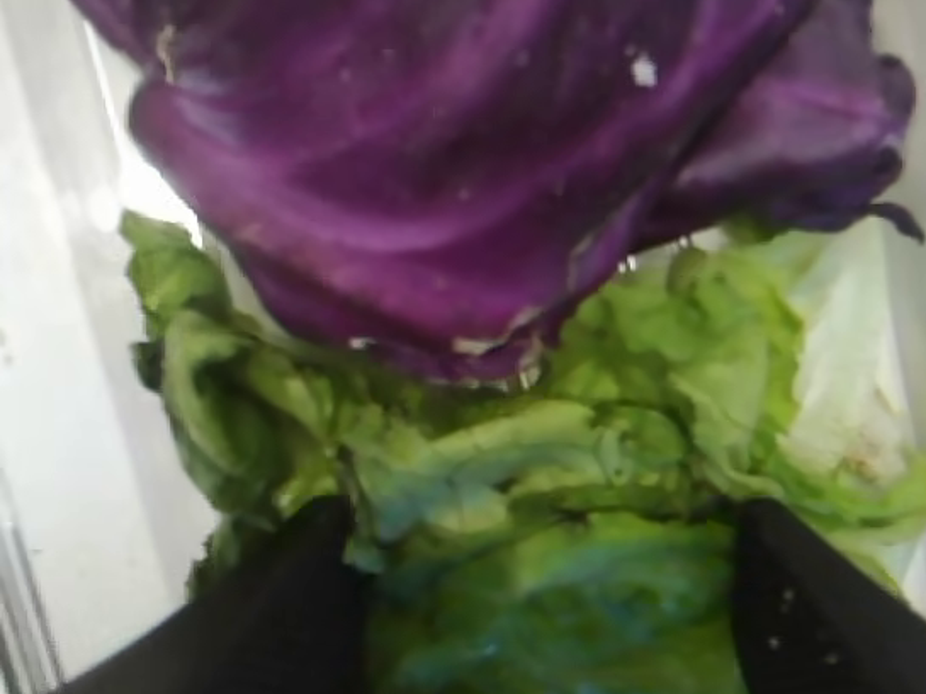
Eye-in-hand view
Which way should I jog the tool to line it up with the green frilly lettuce seen at (680,378), left or right? Tell me briefly. -> From what I can see, right.
Determine the left-right offset of the purple cabbage seen at (478,121) from the fingertips. (Unit: inches) Tell me briefly. -> About 0.3 inches to the left.
How much do I need to move up or down, in my own frame, to center the gripper on the green frilly lettuce seen at (680,378)? (Unit: inches) Tell me briefly. -> Around 1.1 inches up, I think.
So how far away from us is the green frilly lettuce seen at (680,378) in this picture? (Unit: inches) Tell me briefly. -> 4.4 inches, roughly.
